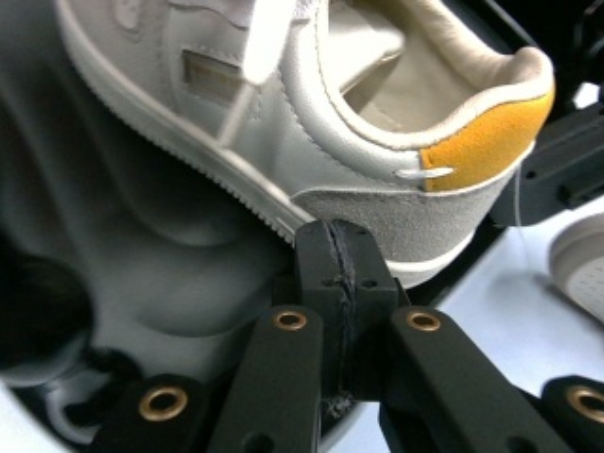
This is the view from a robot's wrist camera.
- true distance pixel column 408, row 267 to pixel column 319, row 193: 4.7 centimeters
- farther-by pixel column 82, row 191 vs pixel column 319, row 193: 3.0 centimeters
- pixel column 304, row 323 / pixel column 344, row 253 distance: 2.5 centimeters
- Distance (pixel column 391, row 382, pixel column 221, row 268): 7.8 centimeters
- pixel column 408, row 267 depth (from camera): 13.2 centimeters
